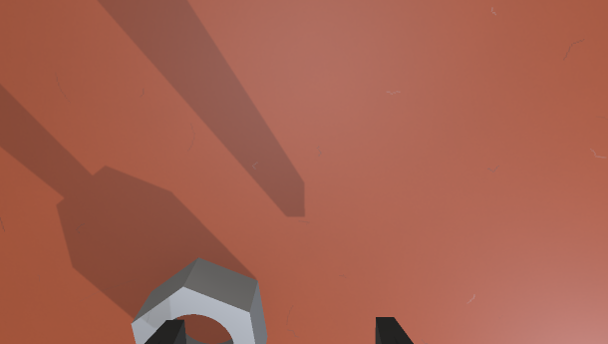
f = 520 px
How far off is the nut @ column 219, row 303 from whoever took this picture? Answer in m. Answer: 0.138 meters
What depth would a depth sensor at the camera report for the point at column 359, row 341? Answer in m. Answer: 0.159 meters
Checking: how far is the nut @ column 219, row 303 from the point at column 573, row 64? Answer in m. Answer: 0.110 meters
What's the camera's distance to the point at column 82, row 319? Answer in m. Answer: 0.161 meters
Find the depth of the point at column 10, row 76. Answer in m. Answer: 0.140 meters
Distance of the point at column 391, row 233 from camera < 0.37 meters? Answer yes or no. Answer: Yes
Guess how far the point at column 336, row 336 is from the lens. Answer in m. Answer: 0.159 meters
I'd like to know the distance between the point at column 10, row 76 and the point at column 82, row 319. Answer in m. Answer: 0.075 meters
